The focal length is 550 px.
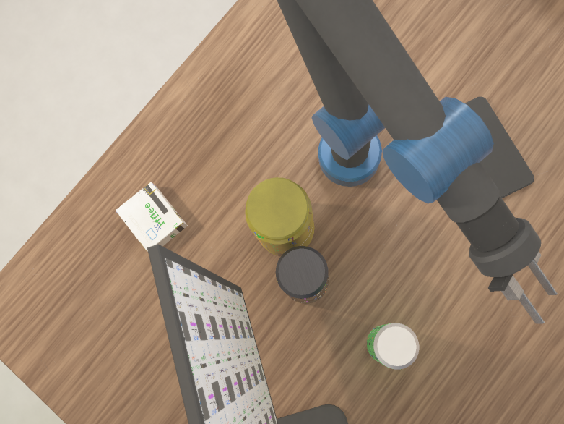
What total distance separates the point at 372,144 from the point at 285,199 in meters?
0.193

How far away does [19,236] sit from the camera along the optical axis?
5.509 feet

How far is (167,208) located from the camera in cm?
81.5

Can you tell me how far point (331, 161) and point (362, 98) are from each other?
0.592 feet

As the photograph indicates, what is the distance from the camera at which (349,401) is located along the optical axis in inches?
29.96

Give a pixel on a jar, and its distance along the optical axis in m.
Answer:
(280, 215), 0.680 m

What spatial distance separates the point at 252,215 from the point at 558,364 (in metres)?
0.466

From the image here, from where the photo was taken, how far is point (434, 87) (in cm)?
85.0

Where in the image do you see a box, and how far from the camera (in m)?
(151, 217), 0.814 m

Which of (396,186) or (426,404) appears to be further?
(396,186)

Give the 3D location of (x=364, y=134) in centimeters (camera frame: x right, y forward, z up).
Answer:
(9.9, 65.8, 9.2)

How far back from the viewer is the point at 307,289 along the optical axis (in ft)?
2.224

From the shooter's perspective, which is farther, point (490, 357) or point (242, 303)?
point (490, 357)

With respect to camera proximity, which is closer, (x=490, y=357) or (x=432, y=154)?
(x=432, y=154)

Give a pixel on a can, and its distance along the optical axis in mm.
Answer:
(302, 274), 682 mm

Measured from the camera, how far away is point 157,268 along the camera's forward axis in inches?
14.38

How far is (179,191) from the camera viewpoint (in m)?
0.848

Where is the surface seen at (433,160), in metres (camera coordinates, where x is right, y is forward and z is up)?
(0.138, 0.498, 0.047)

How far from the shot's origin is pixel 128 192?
0.855 m

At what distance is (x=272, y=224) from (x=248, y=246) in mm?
151
